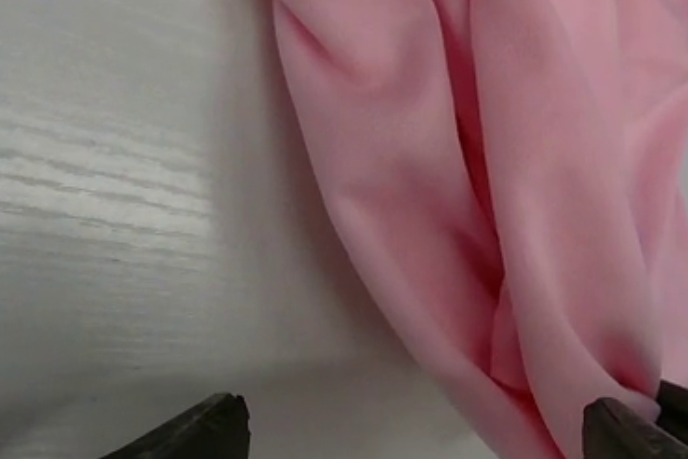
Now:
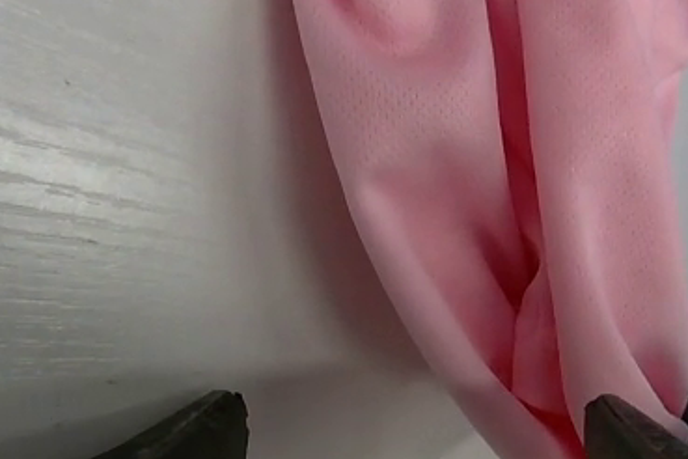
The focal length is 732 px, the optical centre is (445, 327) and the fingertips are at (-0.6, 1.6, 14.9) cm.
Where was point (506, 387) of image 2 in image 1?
[485, 373]
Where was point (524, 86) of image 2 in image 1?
[479, 111]
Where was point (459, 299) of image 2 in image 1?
[437, 296]
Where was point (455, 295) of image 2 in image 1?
[433, 293]
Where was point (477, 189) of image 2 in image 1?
[445, 199]
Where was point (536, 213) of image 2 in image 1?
[493, 218]
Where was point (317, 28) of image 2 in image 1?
[296, 74]
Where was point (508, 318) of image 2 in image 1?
[487, 310]
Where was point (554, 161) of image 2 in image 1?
[503, 173]
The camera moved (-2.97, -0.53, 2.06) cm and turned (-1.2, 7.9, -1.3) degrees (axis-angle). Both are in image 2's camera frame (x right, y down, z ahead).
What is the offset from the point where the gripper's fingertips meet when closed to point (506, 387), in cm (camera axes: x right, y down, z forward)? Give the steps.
Same point in image 1: (485, 373)
Lens distortion: small
With the camera's turn undone = (485, 373) rotated by (1.2, -7.9, 1.3) degrees = (383, 357)
Disparity in x = 383 - 506 = -123 px
Pixels from centre = 383 - 445 = -62 px
Depth = (focal length * move right - pixels from centre * move ahead) / disparity = (732 * (-2.97) - (-62) * 2.06) / (-123) = (-2174.04 - (-127.72)) / (-123) = -2046.32 / (-123) = 16.6 cm
Right of the camera = (x - centre x) * depth / focal length = (506 - 445) * 16.6 / 732 = 1.4 cm
Down from the camera = (y - centre y) * depth / focal length = (387 - 327) * 16.6 / 732 = 1.4 cm
Offset = (right, down, depth) - fingertips = (1.4, 1.4, 16.6) - (-0.6, 1.6, 14.9) = (2.0, -0.2, 1.7) cm
Would the fingertips close on that exact spot? maybe
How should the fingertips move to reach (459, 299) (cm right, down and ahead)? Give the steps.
Same point in image 1: (437, 296)
Lens distortion: small
With the camera's turn undone = (437, 296) rotated by (1.2, -7.9, 1.3) degrees = (336, 279)
Disparity in x = 336 - 459 = -123 px
Pixels from centre = 336 - 445 = -109 px
Depth = (focal length * move right - pixels from centre * move ahead) / disparity = (732 * (-2.97) - (-109) * 2.06) / (-123) = (-2174.04 - (-224.54)) / (-123) = -1949.5 / (-123) = 15.8 cm
Right of the camera = (x - centre x) * depth / focal length = (459 - 445) * 15.8 / 732 = 0.3 cm
Down from the camera = (y - centre y) * depth / focal length = (299 - 327) * 15.8 / 732 = -0.6 cm
Offset = (right, down, depth) - fingertips = (0.3, -0.6, 15.8) - (-0.6, 1.6, 14.9) = (0.9, -2.2, 0.9) cm
Would the fingertips close on that exact spot? no
